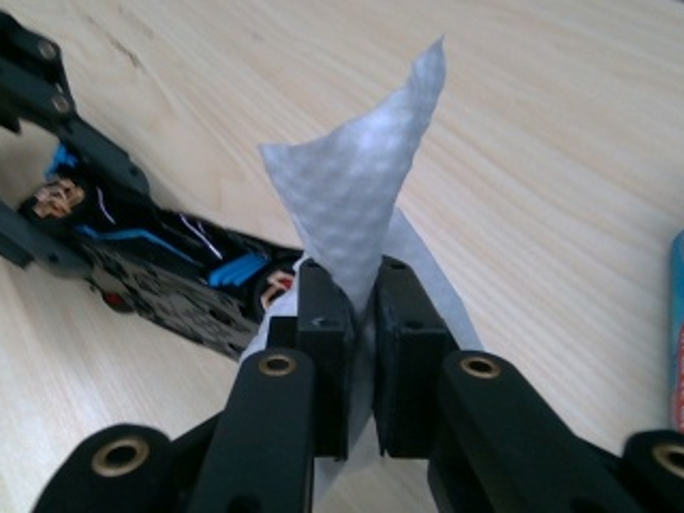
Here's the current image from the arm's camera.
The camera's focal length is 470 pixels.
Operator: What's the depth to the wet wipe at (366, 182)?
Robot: approximately 8.5 cm
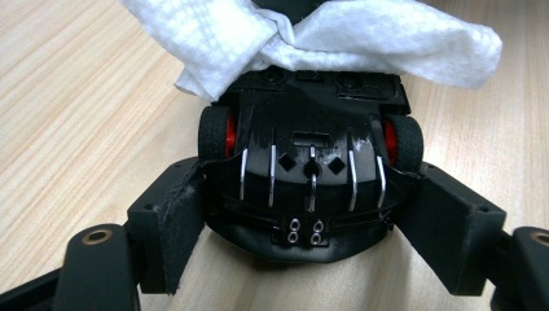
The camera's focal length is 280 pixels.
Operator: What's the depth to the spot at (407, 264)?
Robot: approximately 10.0 cm
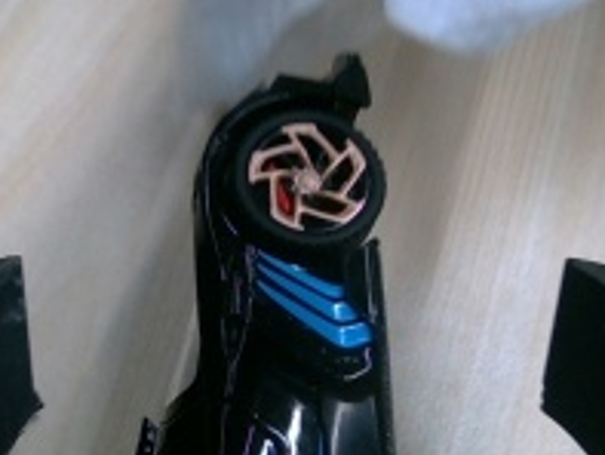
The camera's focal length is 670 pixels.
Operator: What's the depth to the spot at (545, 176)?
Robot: approximately 17.6 cm
